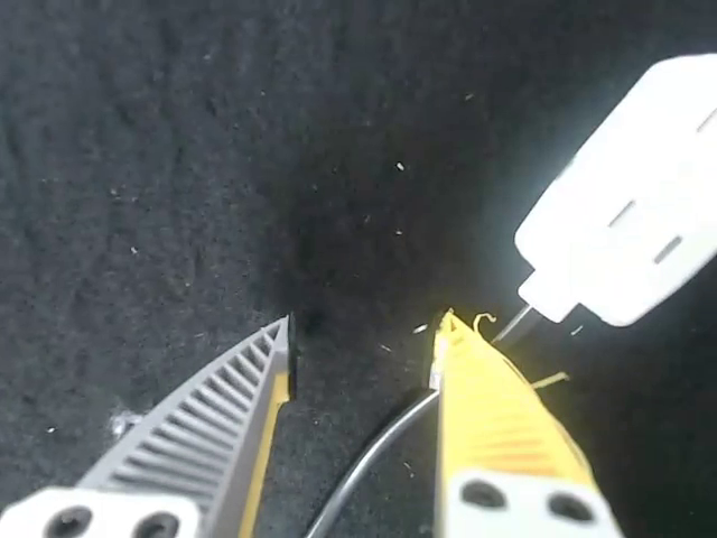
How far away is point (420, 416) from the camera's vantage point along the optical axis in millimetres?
137

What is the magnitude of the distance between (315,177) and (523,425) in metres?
0.070

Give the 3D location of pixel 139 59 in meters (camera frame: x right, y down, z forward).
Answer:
(-0.047, -0.046, 0.116)

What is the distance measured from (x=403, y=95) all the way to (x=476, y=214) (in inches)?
1.29

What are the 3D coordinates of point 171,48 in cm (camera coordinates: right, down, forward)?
(-3.9, -4.8, 11.5)

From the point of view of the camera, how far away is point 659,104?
0.100 meters

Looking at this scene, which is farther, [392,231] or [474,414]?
[392,231]

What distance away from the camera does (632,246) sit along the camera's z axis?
0.338ft

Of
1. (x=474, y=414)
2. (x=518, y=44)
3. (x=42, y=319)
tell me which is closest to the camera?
(x=474, y=414)

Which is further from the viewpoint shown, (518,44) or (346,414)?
(346,414)

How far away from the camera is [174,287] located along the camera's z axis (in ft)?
0.426

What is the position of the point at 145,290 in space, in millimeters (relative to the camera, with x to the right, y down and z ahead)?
(-51, 8, 130)

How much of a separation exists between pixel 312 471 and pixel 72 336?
74 millimetres

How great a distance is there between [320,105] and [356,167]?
16 mm

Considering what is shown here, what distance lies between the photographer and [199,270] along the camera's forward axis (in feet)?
0.421

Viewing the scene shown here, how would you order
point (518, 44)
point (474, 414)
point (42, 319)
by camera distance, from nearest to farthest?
point (474, 414)
point (518, 44)
point (42, 319)

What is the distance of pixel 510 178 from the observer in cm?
12.0

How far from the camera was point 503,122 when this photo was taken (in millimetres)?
117

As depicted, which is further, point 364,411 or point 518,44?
point 364,411

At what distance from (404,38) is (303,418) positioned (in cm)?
9.8

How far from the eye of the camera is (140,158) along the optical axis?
0.122m

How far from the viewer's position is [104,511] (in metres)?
0.067

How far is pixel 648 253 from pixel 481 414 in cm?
4.7
